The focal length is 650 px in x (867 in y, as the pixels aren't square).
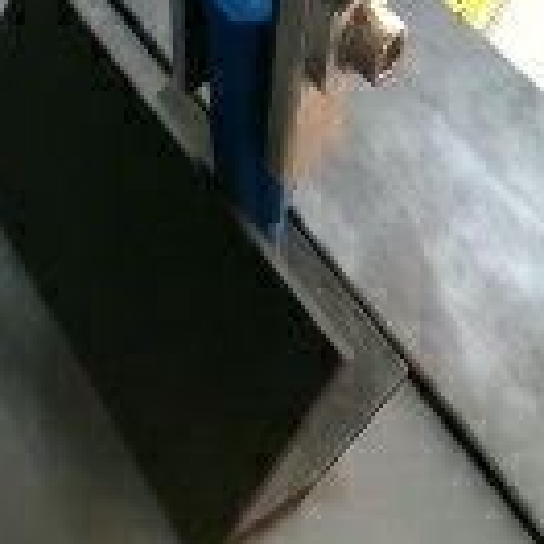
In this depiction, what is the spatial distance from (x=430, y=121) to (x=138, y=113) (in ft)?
1.027

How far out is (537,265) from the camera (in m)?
0.391

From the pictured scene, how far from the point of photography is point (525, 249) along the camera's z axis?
0.396m

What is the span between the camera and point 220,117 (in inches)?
5.67

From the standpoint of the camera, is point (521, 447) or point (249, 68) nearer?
point (249, 68)

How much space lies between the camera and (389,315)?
366 mm

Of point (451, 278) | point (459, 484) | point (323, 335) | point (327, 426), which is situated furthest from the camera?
point (451, 278)

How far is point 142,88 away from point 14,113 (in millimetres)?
42

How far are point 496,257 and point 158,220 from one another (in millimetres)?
289

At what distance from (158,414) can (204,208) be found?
37 mm

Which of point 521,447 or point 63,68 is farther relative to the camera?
point 521,447

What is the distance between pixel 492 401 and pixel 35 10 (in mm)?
278

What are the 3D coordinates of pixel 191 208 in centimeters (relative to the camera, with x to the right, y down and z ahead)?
(-1.8, -1.1, 14.4)

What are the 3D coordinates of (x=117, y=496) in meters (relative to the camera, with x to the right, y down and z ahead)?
(-0.033, 0.036, 0.137)

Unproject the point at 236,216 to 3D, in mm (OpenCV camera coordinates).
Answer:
(-8, -9, 139)

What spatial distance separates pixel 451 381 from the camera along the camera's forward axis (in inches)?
13.95

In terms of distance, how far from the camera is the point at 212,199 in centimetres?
14.2

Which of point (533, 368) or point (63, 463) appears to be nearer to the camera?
point (63, 463)

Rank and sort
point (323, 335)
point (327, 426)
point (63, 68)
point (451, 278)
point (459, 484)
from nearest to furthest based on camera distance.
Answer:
point (323, 335)
point (63, 68)
point (327, 426)
point (459, 484)
point (451, 278)

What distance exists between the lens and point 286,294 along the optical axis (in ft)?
0.439

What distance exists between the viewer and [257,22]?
0.418ft

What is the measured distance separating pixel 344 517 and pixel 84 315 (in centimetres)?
9.6

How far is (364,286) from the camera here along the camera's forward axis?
37.3 cm
